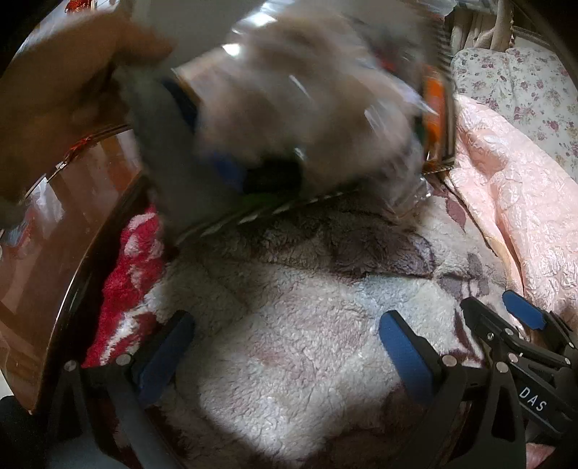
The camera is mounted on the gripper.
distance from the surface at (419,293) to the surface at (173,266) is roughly 15.1 centimetres
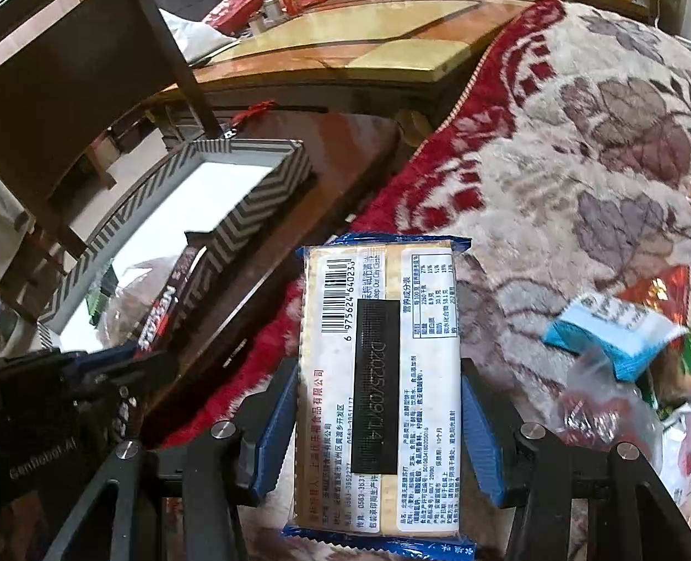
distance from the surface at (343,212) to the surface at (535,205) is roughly 16.6 centimetres
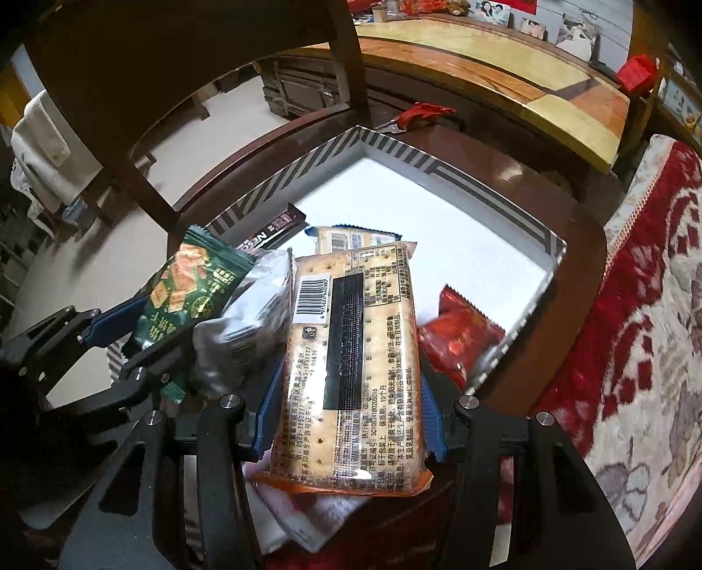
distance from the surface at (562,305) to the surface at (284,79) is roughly 121.0 centimetres
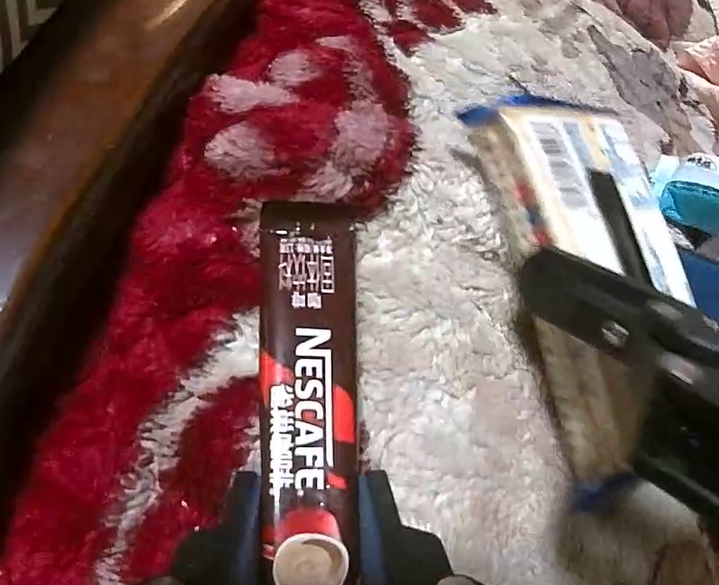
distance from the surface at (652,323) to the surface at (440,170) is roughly 8.7 centimetres
